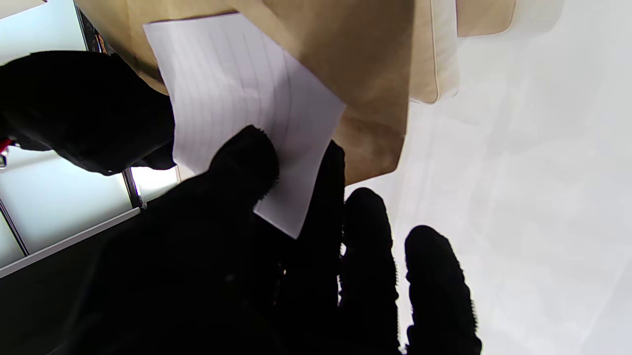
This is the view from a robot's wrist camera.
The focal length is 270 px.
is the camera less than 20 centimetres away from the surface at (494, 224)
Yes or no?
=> no
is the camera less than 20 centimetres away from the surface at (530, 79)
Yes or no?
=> no
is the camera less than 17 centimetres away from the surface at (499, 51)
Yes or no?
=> no
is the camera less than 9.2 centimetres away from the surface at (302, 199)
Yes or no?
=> no
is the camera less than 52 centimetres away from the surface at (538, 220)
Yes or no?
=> yes
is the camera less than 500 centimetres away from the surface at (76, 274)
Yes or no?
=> yes
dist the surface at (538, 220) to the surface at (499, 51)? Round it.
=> 24 centimetres
